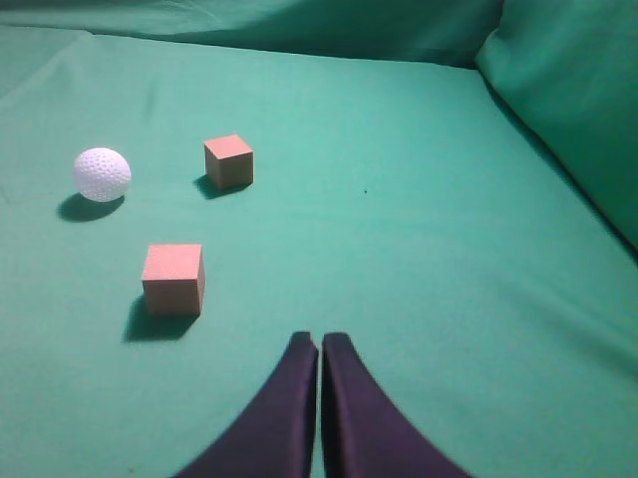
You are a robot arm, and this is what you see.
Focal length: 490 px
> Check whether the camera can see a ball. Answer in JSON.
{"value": true}
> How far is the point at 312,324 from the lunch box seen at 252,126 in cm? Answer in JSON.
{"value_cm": null}
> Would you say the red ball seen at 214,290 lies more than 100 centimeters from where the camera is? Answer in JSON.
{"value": null}
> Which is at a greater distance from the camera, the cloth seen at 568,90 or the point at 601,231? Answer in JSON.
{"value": "cloth seen at 568,90"}
